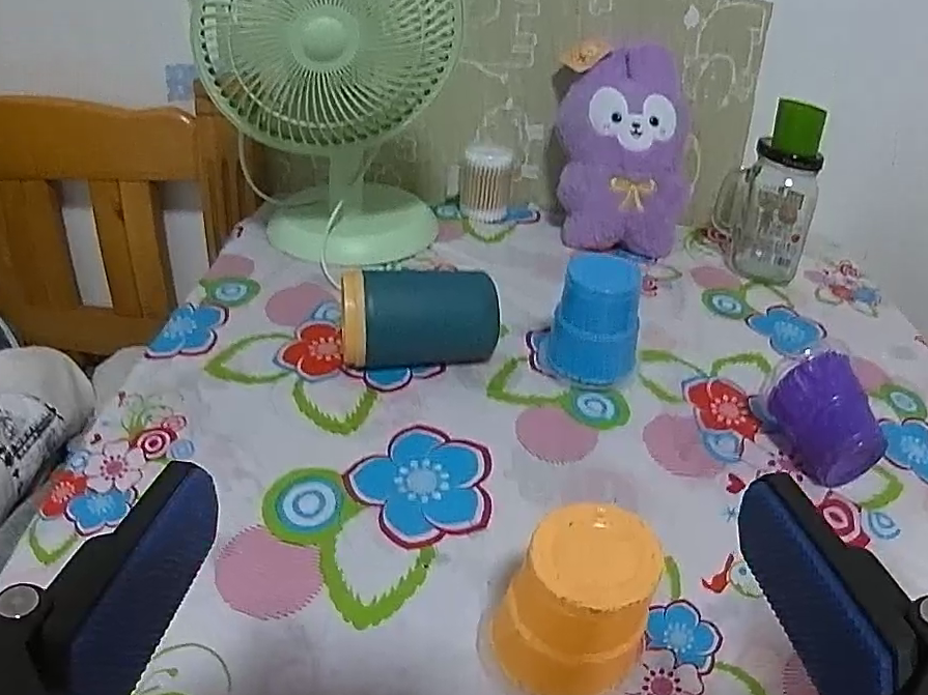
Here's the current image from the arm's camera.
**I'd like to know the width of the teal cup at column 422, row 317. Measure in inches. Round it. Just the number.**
3

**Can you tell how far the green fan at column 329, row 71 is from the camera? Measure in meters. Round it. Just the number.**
0.46

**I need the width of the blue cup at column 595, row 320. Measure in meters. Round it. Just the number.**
0.06

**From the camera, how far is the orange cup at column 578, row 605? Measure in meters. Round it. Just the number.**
0.21

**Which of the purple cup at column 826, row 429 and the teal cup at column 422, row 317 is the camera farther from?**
teal cup

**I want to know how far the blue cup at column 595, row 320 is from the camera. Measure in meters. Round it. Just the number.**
0.43

